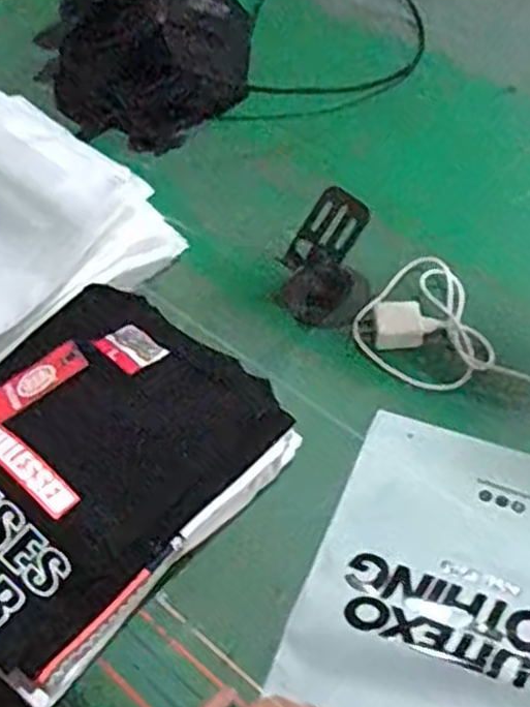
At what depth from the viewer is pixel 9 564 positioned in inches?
21.47

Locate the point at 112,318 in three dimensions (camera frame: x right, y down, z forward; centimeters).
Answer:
(-12.6, -2.7, 66.5)

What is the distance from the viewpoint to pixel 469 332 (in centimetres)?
73.4

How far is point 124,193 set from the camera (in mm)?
775

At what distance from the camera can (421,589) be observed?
58.7cm

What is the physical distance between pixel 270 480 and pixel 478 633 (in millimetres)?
203

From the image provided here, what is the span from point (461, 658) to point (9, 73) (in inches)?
42.47

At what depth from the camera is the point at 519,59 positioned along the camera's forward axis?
1051mm

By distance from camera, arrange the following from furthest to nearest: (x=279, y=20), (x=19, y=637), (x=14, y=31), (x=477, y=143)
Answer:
(x=14, y=31)
(x=279, y=20)
(x=477, y=143)
(x=19, y=637)

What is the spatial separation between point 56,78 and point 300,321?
0.482 metres

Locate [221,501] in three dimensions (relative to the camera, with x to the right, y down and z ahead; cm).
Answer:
(-3.3, 11.4, 59.9)

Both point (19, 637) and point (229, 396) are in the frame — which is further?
point (229, 396)

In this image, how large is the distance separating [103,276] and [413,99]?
1.547 ft

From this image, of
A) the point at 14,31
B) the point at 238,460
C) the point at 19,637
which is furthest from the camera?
the point at 14,31

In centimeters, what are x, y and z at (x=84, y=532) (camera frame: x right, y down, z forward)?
(-13.0, 12.9, 55.9)

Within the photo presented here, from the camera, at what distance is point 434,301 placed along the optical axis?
753mm

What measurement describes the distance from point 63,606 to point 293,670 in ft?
0.562

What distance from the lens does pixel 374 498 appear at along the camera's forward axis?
0.639 meters

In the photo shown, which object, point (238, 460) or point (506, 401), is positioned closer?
point (238, 460)

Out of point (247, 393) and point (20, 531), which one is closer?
point (20, 531)

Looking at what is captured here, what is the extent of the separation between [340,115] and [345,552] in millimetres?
585

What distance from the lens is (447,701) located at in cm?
52.9

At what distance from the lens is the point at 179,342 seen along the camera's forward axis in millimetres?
644
